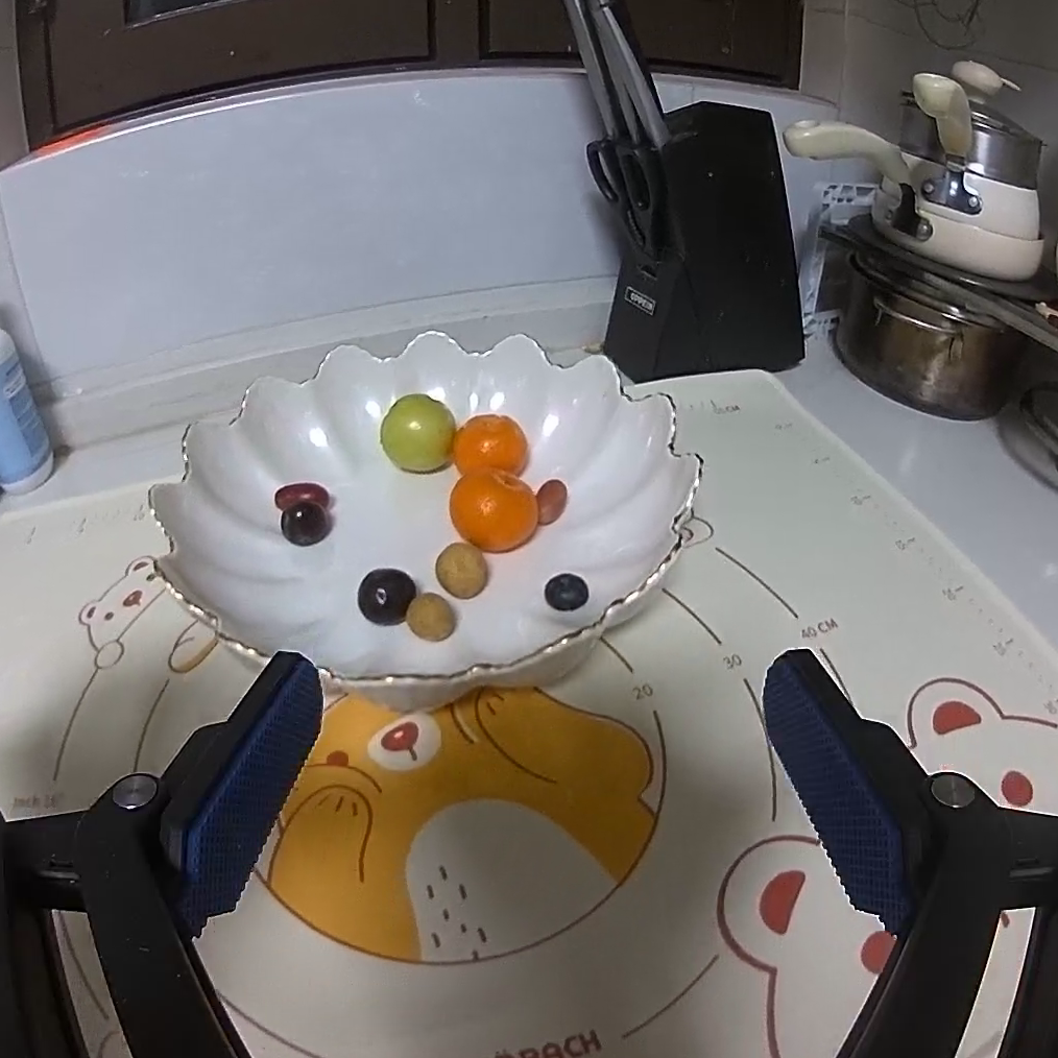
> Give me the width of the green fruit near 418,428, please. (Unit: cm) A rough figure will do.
5 cm
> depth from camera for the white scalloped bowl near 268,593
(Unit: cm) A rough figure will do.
32 cm
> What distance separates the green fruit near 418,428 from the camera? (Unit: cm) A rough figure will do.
39 cm
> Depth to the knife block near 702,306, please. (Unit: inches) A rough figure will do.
19 in
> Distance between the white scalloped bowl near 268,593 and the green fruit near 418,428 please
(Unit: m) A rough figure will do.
0.14 m
